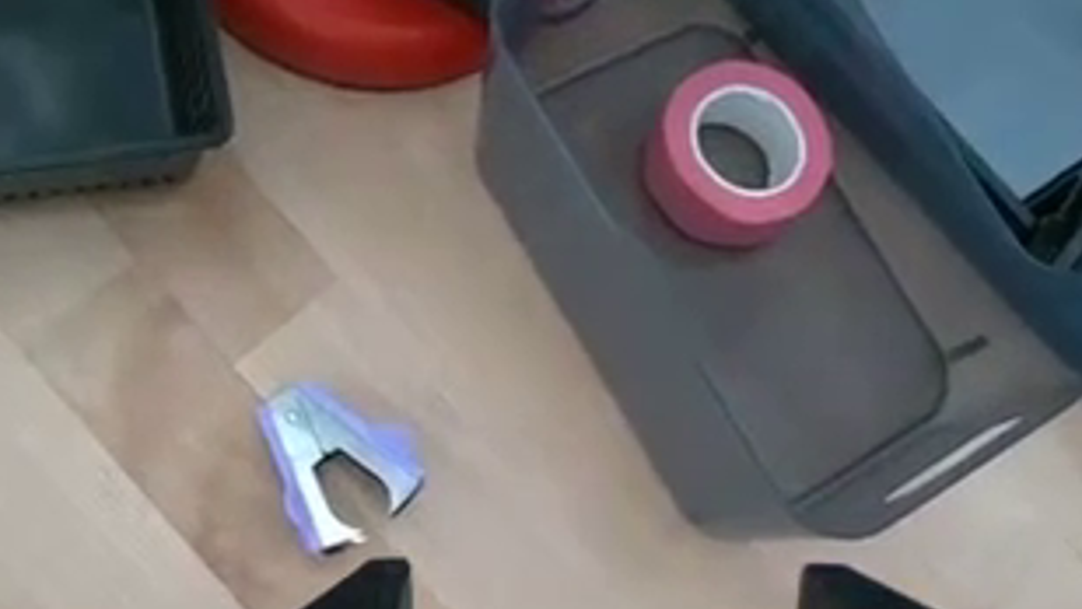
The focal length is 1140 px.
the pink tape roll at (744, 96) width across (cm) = 6.6
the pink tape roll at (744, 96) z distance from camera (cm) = 40.5
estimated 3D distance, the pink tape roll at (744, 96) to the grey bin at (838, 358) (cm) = 10.1
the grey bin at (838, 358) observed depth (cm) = 41.9
